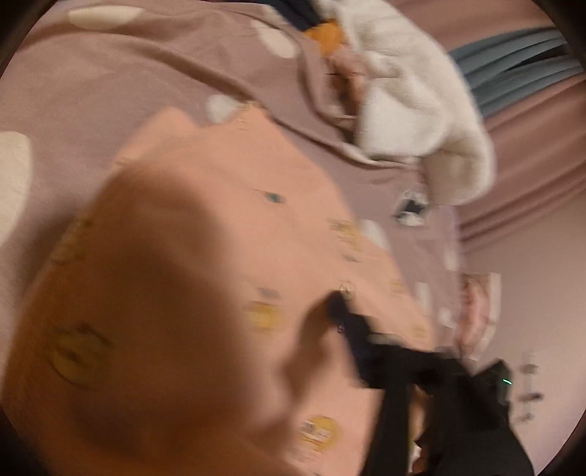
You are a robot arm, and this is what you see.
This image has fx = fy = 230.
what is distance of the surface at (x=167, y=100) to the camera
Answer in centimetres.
Looks like 10.1 cm.
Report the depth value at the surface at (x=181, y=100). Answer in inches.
Around 4.3 in.
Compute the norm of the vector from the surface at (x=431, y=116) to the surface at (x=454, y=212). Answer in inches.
Approximately 44.6 in.
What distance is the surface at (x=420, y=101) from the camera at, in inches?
Approximately 9.5 in.
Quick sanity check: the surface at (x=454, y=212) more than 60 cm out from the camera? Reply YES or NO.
YES
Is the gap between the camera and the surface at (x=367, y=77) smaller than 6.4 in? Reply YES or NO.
NO
